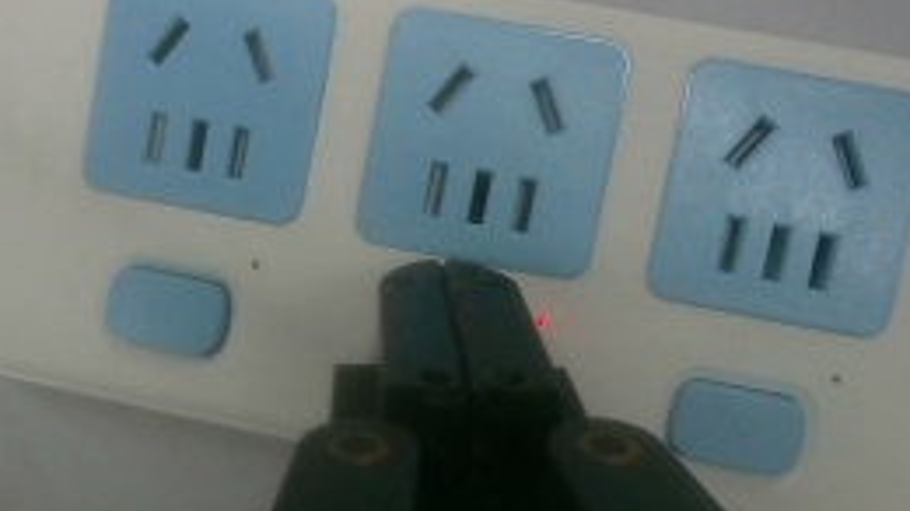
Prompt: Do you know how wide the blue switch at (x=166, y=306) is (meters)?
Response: 0.011 m

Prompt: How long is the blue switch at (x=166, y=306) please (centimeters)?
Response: 1.8 cm

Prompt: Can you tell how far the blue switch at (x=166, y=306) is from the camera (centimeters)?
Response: 11.2 cm

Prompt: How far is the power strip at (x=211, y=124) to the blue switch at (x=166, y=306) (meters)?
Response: 0.027 m

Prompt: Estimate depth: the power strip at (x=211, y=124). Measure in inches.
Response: 4.4 in

